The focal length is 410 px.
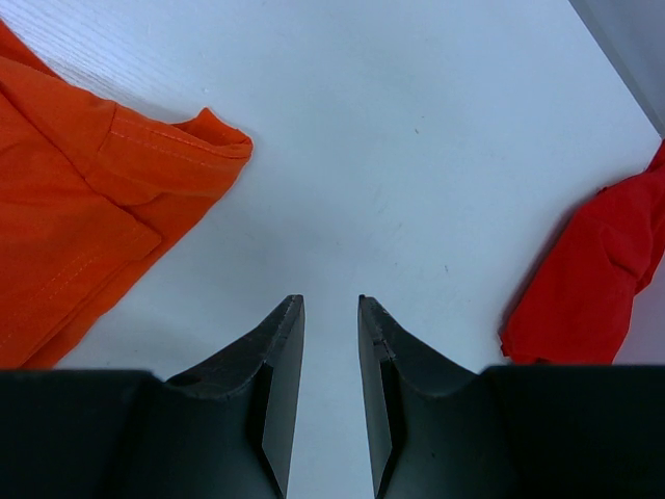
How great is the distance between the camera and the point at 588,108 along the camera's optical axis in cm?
37.7

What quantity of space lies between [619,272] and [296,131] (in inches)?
12.85

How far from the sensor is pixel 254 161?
0.867ft

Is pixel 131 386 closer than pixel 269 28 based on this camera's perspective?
Yes

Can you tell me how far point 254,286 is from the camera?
286 mm

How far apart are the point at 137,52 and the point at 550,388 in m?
0.26

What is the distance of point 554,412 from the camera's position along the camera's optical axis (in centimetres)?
3.1

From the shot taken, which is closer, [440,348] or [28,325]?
[28,325]

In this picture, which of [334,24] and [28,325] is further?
[334,24]

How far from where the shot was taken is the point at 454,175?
0.33m

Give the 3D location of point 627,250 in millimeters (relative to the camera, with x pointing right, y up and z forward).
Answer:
(280, -2, 379)

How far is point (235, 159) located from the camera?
0.760ft

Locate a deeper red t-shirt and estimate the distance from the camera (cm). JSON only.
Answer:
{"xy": [603, 270], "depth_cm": 36.6}

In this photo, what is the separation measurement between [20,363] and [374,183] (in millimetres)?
248

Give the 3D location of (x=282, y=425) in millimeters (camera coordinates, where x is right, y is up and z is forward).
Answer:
(-11, -41, 94)

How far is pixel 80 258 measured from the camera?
22.7 centimetres

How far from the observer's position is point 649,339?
16.70 inches

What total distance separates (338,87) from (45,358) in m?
0.25
